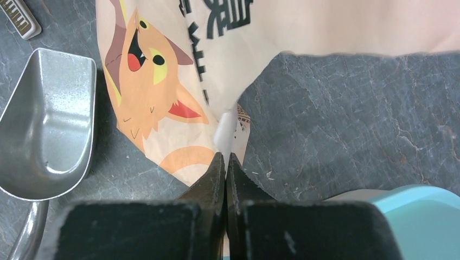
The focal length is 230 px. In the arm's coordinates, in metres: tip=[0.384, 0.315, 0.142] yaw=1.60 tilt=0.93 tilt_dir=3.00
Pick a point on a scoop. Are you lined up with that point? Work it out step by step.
Scoop: at (46, 119)
Spot straight below the gripper: (203, 148)
Gap right in the image: about -0.161 m
Gap up in the image: about 0.034 m
Image right, in the arm's axes = (cos(yaw), sin(yaw)) = (cos(1.60), sin(1.60)) = (-0.029, 1.000)
Image up, in the arm's axes = (-sin(yaw), cos(yaw)) = (-1.000, -0.029)
Move = gap right * image right + gap up * image up = -0.161 * (-0.029, 1.000) + 0.034 * (-1.000, -0.029) = (-0.029, -0.162) m
New position = tip + move = (0.384, 0.315) + (-0.029, -0.162) = (0.355, 0.153) m
Length of the move = sqrt((-0.029)^2 + (-0.162)^2) = 0.165 m
Lined up (within 0.02 m)? 0.165 >= 0.02, so no
